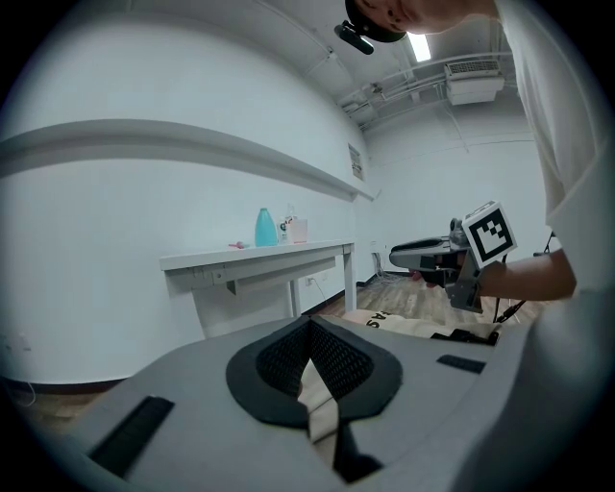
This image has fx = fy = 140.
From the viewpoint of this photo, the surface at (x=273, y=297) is 44 in away.
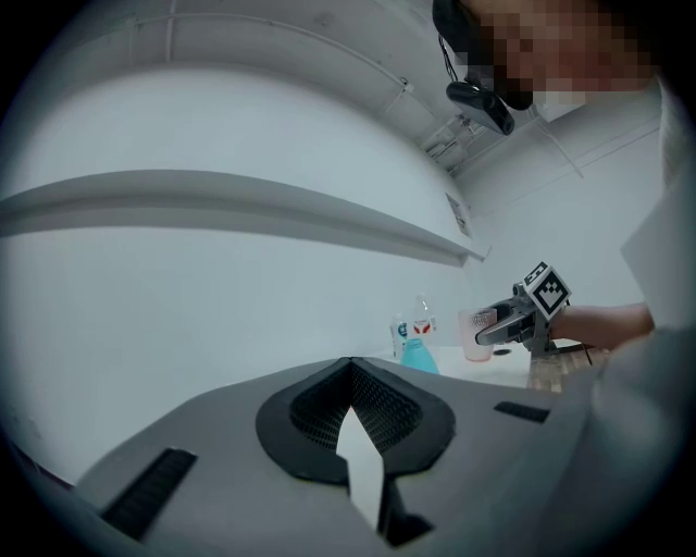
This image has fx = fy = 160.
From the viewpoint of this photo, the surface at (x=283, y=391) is 3 in away.
